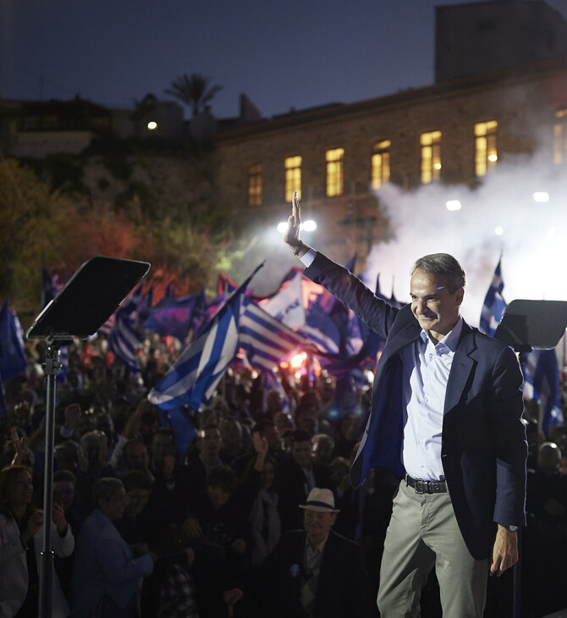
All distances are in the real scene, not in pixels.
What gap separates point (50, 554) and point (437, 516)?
1.87 m

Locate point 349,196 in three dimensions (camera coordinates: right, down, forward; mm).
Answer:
(2996, -5122, 35719)

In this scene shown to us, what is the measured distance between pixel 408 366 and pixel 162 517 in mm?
3072

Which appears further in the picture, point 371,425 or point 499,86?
point 499,86

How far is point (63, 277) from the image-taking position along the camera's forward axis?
24047 mm

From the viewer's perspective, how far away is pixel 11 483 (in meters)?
5.21

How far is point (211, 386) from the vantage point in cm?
906

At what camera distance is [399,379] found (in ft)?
12.0

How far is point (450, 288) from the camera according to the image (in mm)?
3410

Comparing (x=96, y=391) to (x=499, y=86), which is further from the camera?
(x=499, y=86)

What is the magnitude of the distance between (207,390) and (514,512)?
19.9ft

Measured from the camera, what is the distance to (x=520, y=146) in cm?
3025

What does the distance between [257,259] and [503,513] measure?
35.9m

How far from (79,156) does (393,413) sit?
4271 cm

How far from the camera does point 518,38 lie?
123 feet

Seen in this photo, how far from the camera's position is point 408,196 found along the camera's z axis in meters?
33.6

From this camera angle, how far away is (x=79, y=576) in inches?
205

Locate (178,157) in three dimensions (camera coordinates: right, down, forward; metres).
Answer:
(-5.77, -8.32, 42.81)

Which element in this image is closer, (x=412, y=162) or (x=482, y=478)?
(x=482, y=478)

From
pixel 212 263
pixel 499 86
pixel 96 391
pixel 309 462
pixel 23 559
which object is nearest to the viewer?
pixel 23 559

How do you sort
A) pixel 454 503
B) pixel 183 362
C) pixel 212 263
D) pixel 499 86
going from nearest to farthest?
pixel 454 503 → pixel 183 362 → pixel 499 86 → pixel 212 263

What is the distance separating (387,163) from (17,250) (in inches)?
718

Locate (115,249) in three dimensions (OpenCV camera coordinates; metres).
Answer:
(-8.48, -3.01, 39.47)
